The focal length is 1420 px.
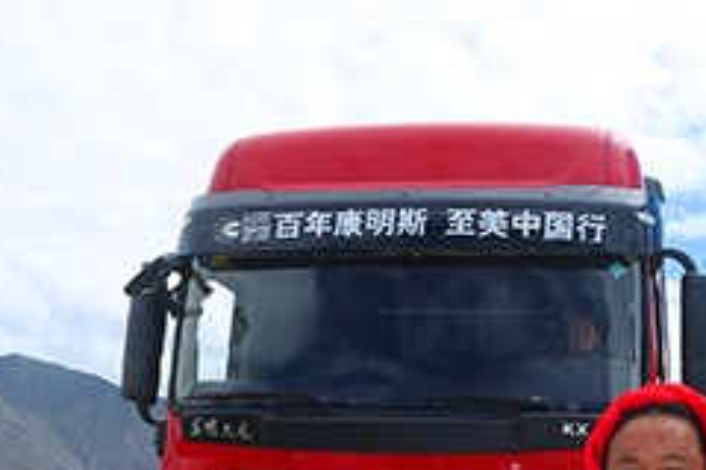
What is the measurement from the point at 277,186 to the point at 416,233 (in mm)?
794

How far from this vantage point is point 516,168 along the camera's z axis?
6.21 metres

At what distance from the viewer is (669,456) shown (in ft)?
9.00

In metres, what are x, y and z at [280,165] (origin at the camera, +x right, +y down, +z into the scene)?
(-0.32, -0.31, 6.47)

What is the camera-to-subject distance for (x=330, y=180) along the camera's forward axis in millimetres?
6341

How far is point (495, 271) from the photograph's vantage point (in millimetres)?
5837

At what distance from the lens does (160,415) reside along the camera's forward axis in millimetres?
6497

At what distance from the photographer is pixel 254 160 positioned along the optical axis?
6.55 metres

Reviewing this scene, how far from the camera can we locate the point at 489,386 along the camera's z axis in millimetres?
5538

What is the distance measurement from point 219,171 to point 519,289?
62.3 inches

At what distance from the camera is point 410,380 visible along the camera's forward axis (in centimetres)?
562

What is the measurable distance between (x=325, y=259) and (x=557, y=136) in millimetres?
1211

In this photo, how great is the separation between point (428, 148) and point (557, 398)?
1.43 metres

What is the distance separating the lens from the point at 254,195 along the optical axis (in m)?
6.29

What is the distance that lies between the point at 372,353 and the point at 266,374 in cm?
44

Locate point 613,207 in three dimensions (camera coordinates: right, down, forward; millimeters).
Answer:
(1090, -120, 5918)

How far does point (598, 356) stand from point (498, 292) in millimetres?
490

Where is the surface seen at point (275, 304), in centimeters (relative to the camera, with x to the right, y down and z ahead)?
(-32, 29, 600)
